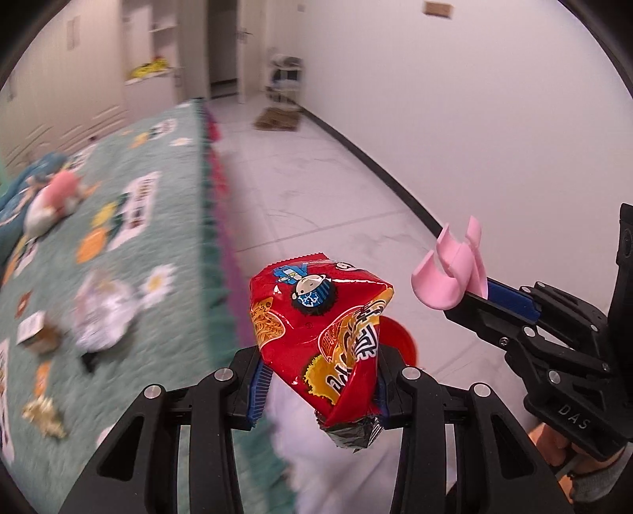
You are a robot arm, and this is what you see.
the bed located at (131, 222) depth value (m) ... 0.38
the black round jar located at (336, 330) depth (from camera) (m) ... black round jar not found
